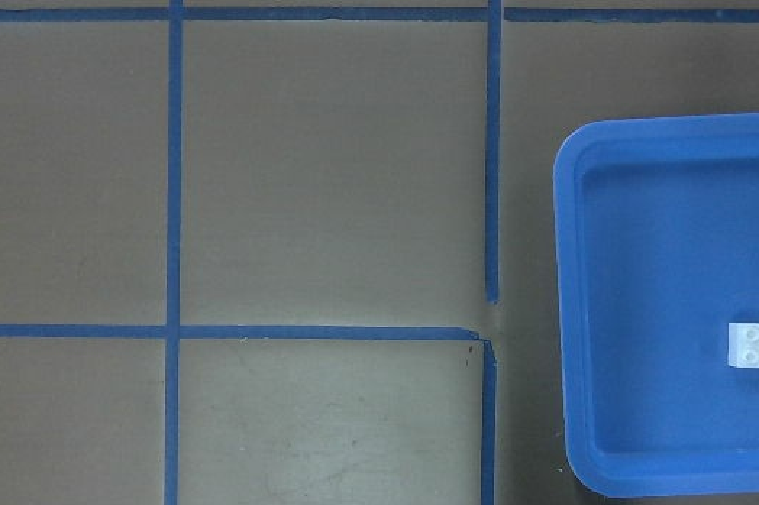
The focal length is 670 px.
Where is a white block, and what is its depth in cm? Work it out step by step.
Location: (755, 343)
Opposite edges: (755, 366), (757, 322)
Size in pixels = √((757 - 755)² + (366 - 322)²) = 44 px
Physical size ≈ 3.1 cm
Distance = focal length × physical size / size in pixels = 670 × 3.1 / 44 = 47.2 cm
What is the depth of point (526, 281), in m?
0.506
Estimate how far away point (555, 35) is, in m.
0.504
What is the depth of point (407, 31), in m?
0.506
